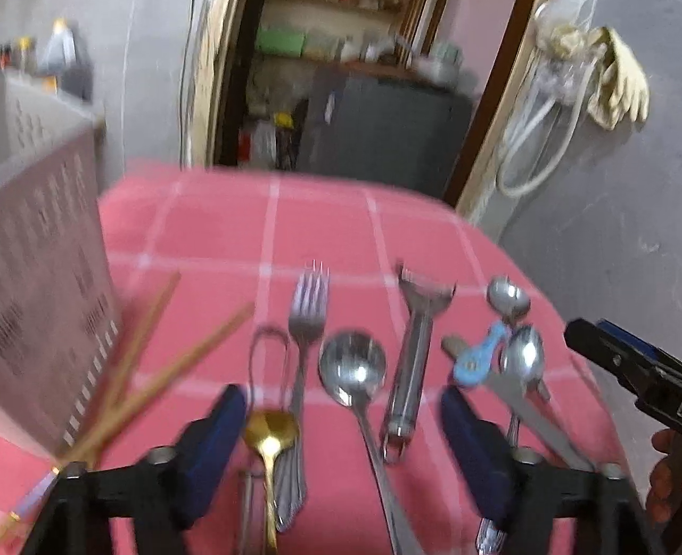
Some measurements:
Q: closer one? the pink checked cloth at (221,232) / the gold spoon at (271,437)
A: The gold spoon
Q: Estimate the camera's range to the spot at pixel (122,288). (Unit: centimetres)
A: About 20.6 centimetres
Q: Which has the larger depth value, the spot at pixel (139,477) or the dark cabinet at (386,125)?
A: The dark cabinet at (386,125)
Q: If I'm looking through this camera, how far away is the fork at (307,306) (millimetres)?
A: About 235 millimetres
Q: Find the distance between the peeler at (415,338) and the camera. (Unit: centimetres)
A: About 21.8 centimetres
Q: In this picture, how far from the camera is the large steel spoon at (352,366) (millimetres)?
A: About 188 millimetres
